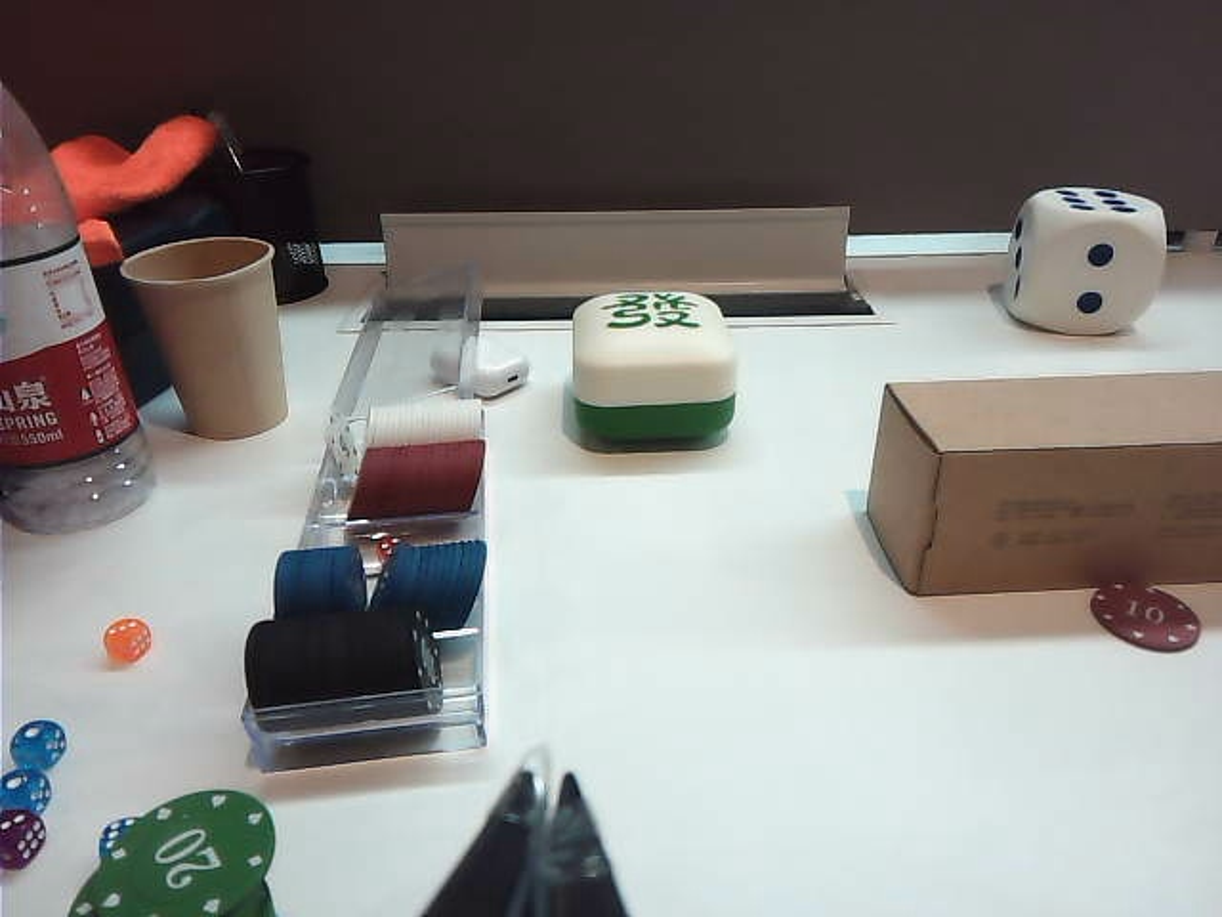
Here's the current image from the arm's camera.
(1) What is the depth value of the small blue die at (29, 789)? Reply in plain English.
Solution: About 26.5 centimetres from the camera.
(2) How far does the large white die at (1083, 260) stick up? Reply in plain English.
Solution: It stands 8.0 centimetres high.
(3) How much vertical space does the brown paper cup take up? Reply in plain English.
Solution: It's 9.2 centimetres tall.
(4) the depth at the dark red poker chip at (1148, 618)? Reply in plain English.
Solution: 34.0 centimetres.
